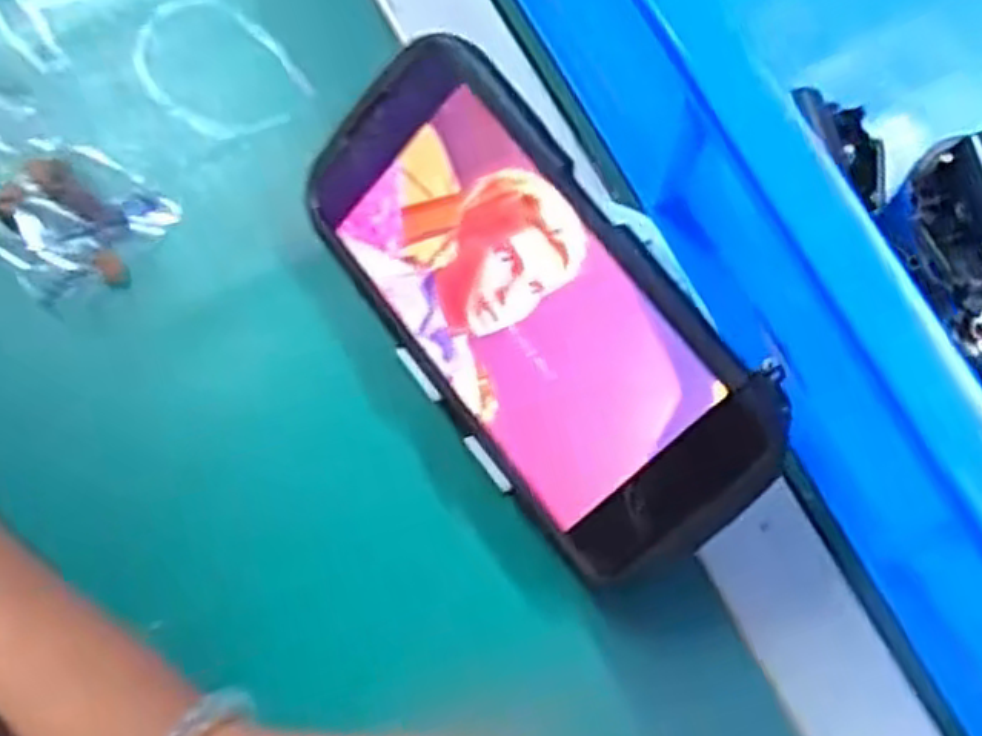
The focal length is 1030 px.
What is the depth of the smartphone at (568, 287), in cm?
32.0
